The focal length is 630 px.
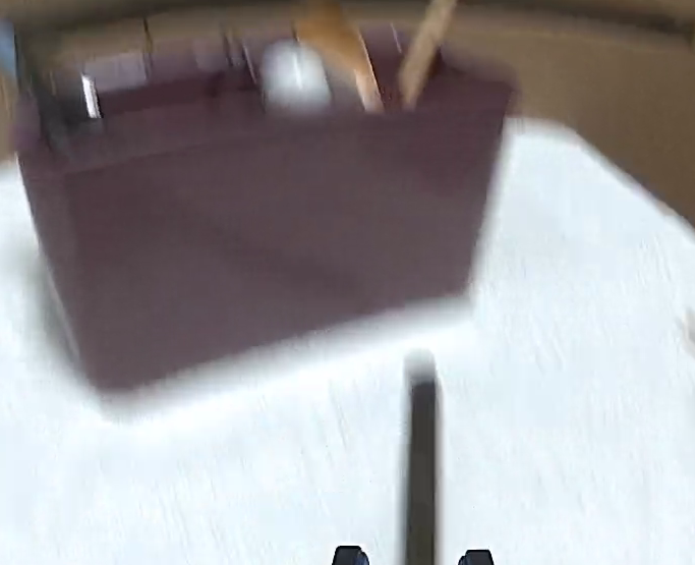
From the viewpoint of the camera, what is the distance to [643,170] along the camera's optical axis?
0.546 metres

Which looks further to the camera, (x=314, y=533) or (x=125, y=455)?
(x=125, y=455)

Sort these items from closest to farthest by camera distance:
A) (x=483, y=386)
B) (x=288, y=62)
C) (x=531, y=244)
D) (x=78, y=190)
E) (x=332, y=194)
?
(x=78, y=190), (x=288, y=62), (x=332, y=194), (x=483, y=386), (x=531, y=244)

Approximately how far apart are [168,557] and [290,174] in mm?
132

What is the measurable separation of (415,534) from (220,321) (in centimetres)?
10.5

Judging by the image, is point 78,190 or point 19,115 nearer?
point 78,190

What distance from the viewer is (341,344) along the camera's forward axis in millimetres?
266

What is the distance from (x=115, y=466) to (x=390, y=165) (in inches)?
5.81

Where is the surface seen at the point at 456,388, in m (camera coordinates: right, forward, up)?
(0.044, 0.249, -0.043)

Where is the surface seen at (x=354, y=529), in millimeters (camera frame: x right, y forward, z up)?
(2, 195, -81)

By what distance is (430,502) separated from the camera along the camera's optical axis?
0.204m

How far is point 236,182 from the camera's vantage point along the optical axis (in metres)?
0.202

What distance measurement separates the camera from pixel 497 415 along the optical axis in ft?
0.780

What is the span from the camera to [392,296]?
0.267 meters

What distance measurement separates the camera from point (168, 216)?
19.7cm

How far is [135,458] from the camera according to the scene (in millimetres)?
213

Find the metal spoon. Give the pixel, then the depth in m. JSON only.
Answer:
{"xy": [421, 486], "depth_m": 0.210}

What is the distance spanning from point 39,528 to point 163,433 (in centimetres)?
6.0
